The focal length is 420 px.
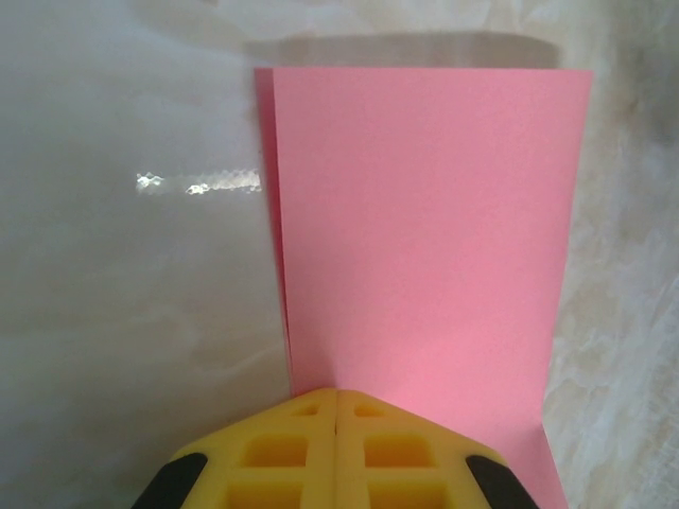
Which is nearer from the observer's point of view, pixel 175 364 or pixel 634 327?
pixel 175 364

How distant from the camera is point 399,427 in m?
0.072

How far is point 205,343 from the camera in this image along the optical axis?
2.89 inches

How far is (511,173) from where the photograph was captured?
108 mm

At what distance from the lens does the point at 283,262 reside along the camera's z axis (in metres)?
0.079

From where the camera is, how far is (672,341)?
228mm

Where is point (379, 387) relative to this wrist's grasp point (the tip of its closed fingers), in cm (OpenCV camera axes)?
(1.0, -0.3, 0.6)

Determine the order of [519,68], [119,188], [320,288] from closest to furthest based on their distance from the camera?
[119,188]
[320,288]
[519,68]

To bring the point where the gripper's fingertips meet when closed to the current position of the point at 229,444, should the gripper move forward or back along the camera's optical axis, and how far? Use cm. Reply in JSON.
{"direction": "back", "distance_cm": 2.7}

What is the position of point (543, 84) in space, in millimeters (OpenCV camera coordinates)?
(55, -45, 108)

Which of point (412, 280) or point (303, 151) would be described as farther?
point (412, 280)

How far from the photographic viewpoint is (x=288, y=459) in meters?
0.072

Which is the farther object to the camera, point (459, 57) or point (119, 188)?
point (459, 57)

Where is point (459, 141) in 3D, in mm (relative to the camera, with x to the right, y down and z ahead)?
(29, -27, 95)

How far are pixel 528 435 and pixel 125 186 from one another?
150mm

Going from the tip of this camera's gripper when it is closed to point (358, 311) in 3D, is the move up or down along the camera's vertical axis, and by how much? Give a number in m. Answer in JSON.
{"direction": "up", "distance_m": 0.023}

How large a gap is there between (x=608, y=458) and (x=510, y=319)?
0.483 feet

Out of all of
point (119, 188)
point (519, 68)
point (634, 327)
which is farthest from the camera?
point (634, 327)

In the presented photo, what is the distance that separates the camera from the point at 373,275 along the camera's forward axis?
3.55 inches

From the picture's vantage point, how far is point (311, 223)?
0.260 ft

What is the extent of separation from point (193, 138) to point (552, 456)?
0.560 ft

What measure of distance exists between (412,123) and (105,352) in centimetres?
7.1

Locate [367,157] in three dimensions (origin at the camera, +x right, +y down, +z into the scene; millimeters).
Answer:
(7, -20, 83)

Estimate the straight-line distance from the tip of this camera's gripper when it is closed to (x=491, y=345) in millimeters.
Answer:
54

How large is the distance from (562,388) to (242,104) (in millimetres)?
159

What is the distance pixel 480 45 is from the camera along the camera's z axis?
0.097 m
